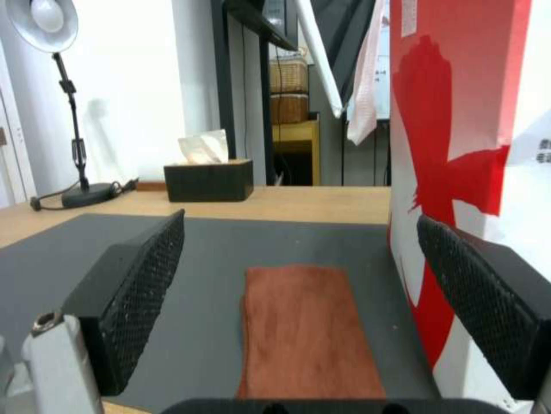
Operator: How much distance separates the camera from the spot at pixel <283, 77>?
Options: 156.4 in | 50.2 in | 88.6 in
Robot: 88.6 in
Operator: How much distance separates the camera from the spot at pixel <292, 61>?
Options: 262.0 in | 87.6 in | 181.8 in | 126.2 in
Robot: 87.6 in
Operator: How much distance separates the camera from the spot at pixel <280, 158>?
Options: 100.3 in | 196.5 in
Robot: 100.3 in
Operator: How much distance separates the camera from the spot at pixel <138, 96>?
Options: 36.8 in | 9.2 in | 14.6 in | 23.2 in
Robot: 36.8 in
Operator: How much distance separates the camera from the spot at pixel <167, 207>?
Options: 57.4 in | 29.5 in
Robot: 29.5 in
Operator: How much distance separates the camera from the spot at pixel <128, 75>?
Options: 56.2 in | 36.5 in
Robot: 36.5 in
